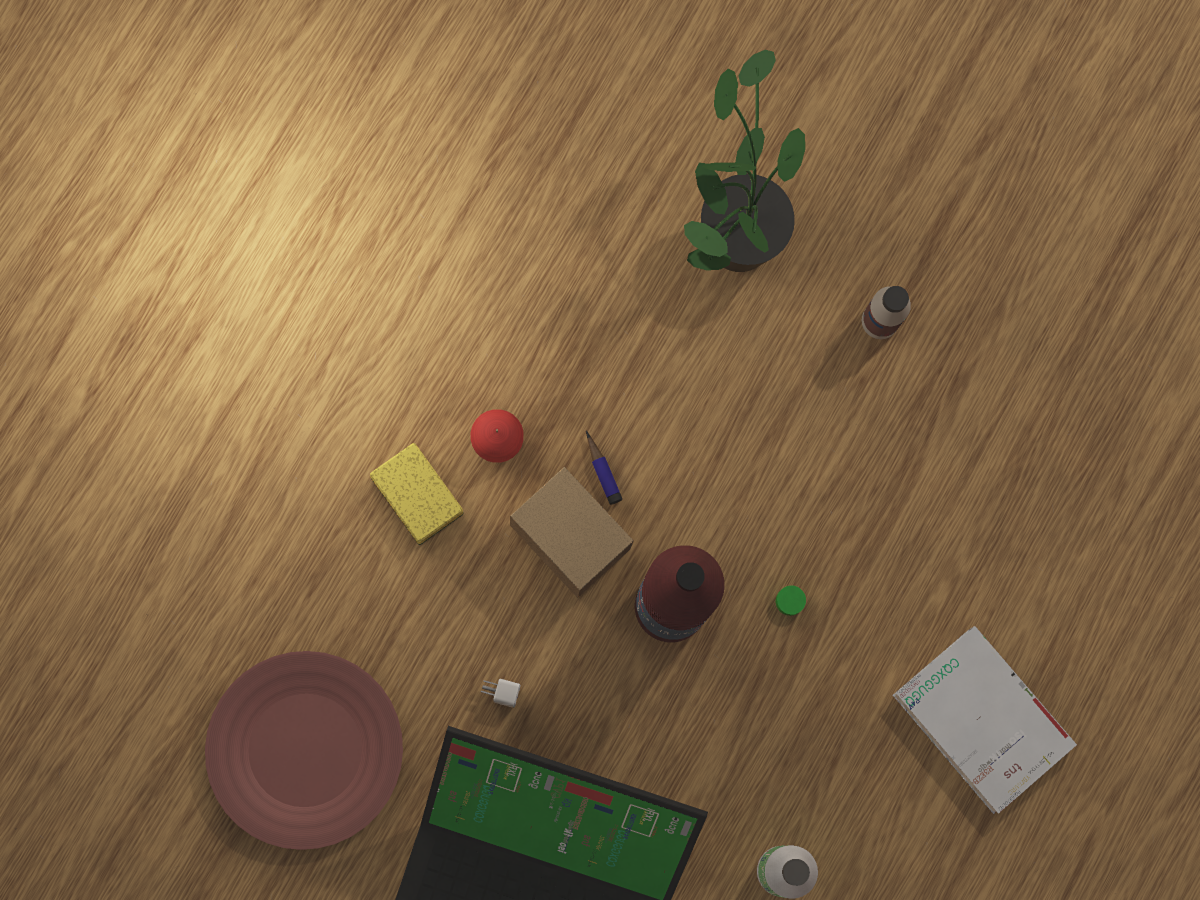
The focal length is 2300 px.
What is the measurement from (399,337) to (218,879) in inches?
27.06

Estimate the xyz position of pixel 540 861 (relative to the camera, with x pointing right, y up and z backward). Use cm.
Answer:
(-7.0, -48.6, -271.3)

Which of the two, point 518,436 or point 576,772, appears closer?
point 576,772

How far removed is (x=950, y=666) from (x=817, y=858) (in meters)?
0.280

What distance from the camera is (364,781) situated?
8.955ft

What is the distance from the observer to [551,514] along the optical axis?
2719 mm

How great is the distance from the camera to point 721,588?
2553mm

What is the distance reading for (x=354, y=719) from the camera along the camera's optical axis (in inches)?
108.10

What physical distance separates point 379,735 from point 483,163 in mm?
722

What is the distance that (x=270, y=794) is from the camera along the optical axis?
2.727 m

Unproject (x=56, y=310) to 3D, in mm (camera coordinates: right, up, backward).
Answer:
(-667, 171, -2822)

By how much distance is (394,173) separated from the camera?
2869mm

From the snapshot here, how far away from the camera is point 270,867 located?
8.912ft

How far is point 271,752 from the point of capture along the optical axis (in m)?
2.736

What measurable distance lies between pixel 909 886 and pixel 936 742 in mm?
174

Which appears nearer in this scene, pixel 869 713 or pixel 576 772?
pixel 576 772

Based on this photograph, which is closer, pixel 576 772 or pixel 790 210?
pixel 576 772
